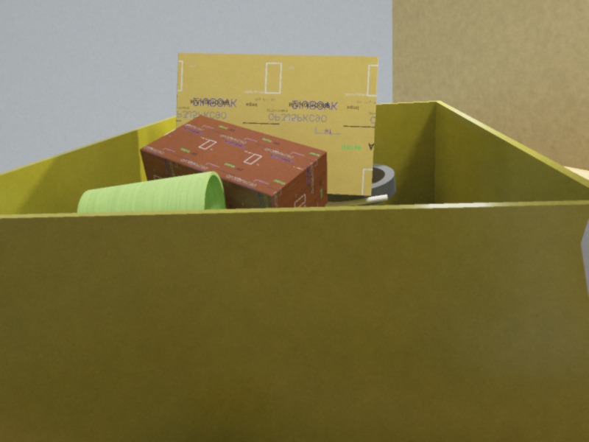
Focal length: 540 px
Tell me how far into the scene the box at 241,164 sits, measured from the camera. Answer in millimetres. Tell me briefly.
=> The camera is separated from the box at 241,164 by 515mm.
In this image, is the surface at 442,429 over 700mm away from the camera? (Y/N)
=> N
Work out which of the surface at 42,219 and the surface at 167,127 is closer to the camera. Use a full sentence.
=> The nearer to the camera, of the surface at 42,219 and the surface at 167,127, is the surface at 42,219.
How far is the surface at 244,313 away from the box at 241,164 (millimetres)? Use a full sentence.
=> The 3D distance between the surface at 244,313 and the box at 241,164 comes to 252mm.
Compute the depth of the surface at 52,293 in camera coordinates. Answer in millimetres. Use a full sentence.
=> From the viewpoint of this photo, the surface at 52,293 is 295mm away.
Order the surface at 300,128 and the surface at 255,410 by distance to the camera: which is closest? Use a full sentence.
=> When the surface at 300,128 and the surface at 255,410 are compared by distance to the camera, the closer is the surface at 255,410.
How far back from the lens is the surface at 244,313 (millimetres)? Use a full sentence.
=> The z-distance from the camera to the surface at 244,313 is 286mm.
